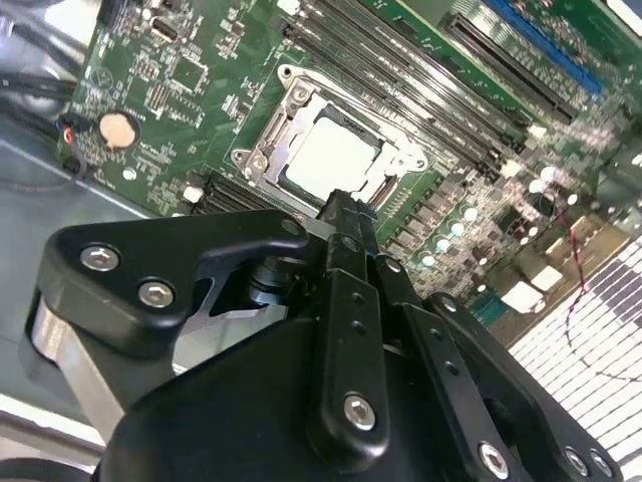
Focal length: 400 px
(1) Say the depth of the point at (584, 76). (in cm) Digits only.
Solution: 20.8
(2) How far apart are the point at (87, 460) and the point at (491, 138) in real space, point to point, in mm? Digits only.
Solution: 246
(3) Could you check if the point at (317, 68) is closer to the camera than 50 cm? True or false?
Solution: True.
